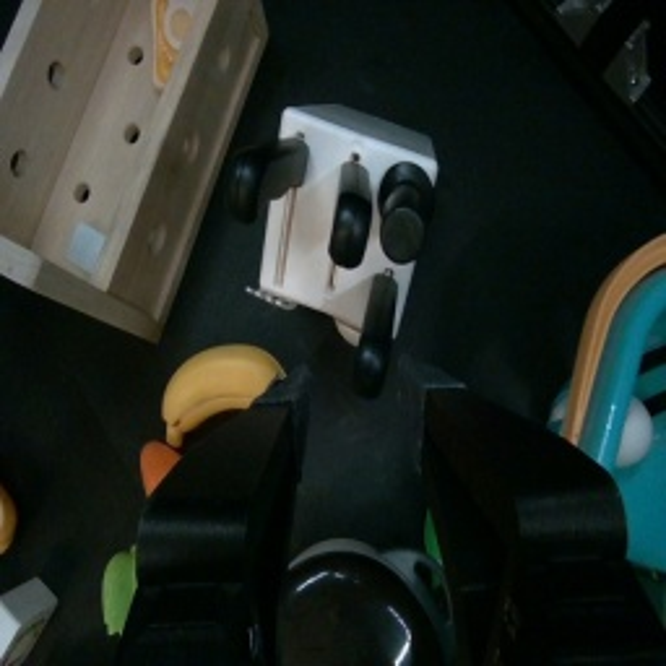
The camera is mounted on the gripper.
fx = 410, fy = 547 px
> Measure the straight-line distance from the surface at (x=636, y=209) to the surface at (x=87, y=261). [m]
Looks like 0.381 metres.
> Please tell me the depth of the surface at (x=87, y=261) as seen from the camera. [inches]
About 10.7 inches from the camera.
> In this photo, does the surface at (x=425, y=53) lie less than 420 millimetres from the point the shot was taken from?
Yes
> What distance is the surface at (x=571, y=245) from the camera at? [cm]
Around 28.7 centimetres.
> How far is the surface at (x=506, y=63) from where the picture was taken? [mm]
309 millimetres or so.
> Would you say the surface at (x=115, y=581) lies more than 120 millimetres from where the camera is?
Yes
